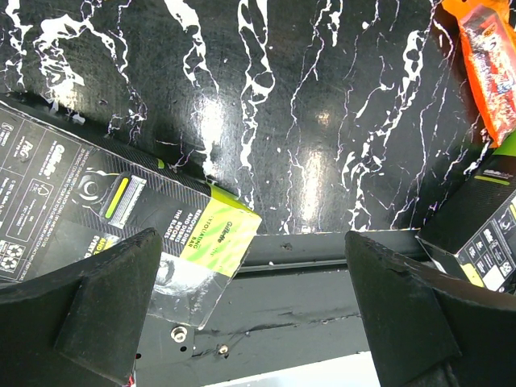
### If this photo were flipped upside down, would the black-and-lime blister pack at pixel (79,191) appear below the orange BIC pack at pixel (488,38)?
No

### Assuming the orange BIC pack at pixel (488,38) and the black-and-lime blister pack at pixel (79,191) were identical in real size, which would cover fewer pixels, the orange BIC pack at pixel (488,38) or the black-and-lime blister pack at pixel (79,191)?
The orange BIC pack

### Shove the orange BIC pack at pixel (488,38) toward the black-and-lime blister pack at pixel (79,191): does it go right or left in this picture?
Left

### To bring the orange BIC pack at pixel (488,38) within the gripper's grasp, should the gripper travel toward the camera image's left side?
No

### Suppose the image is rotated 180 degrees. Which of the orange BIC pack at pixel (488,38) or the black-and-lime blister pack at pixel (79,191) would end up nearer the top edge?
The black-and-lime blister pack

